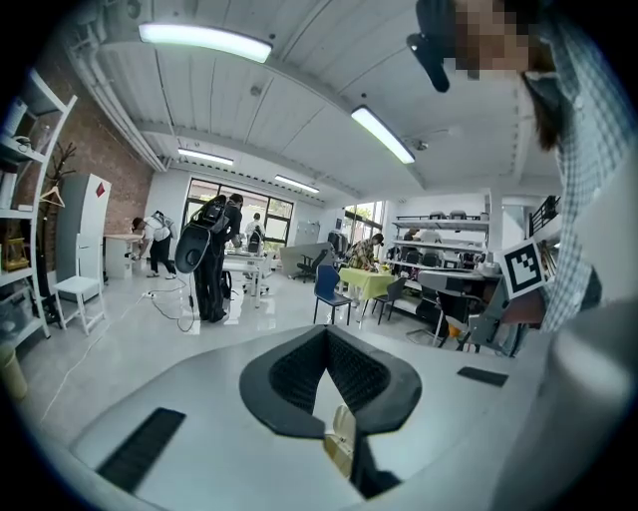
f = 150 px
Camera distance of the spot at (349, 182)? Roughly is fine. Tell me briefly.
3.7m, roughly.
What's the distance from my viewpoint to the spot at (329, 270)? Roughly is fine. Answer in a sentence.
The camera is 2.2m from the spot at (329, 270).
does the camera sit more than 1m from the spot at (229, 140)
yep
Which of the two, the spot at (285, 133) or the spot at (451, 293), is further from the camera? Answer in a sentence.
It's the spot at (285, 133).
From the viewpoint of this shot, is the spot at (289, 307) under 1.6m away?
nope
